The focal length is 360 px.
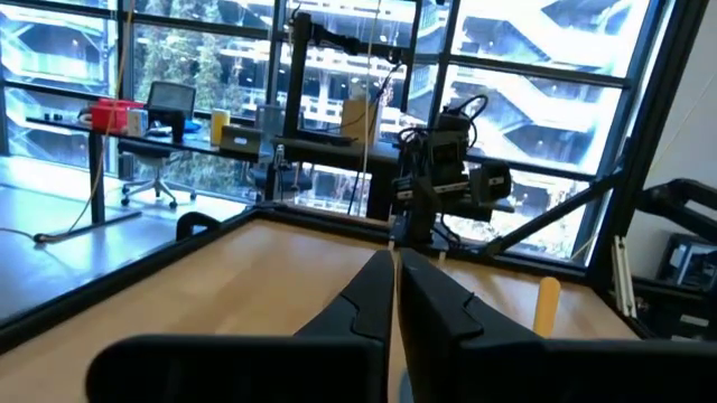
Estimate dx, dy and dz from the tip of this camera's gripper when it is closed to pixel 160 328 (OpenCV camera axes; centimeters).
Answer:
(-23.3, 11.8, 28.9)

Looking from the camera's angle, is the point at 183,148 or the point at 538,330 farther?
the point at 183,148

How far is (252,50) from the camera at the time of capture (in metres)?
3.155

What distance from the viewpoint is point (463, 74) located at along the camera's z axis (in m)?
2.920

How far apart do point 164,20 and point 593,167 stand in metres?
3.861

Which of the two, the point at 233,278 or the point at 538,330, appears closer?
the point at 538,330

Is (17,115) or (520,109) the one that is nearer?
(520,109)

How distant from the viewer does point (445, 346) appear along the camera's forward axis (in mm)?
62

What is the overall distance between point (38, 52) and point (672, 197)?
4.474 meters

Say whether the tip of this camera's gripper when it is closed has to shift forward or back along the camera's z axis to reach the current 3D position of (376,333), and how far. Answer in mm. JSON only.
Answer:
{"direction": "back", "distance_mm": 50}

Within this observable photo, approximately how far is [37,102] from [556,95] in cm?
446.3

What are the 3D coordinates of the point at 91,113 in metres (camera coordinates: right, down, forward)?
(-1.563, -0.530, 2.072)

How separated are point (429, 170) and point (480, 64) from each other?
8.589 ft

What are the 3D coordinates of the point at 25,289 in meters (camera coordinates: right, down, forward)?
(-1.666, 0.416, 1.776)

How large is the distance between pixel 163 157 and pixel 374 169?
2.382 m

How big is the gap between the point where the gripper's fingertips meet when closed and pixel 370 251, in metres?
0.620

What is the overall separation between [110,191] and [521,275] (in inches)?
132.91

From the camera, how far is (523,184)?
9.995 ft

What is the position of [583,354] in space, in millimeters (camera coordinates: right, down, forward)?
(21, 14, 35)

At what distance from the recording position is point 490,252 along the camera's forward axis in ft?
2.474

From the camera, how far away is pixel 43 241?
2229mm

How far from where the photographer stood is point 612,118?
285.5cm

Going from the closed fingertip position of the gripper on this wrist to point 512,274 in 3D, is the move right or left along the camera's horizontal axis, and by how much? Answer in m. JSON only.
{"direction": "right", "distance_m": 0.293}

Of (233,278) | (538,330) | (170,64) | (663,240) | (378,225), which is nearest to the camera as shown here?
(538,330)

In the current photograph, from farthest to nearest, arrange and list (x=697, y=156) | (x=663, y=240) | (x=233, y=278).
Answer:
(x=663, y=240)
(x=697, y=156)
(x=233, y=278)

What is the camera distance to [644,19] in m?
2.641

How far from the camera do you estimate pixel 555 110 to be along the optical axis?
2.892 meters
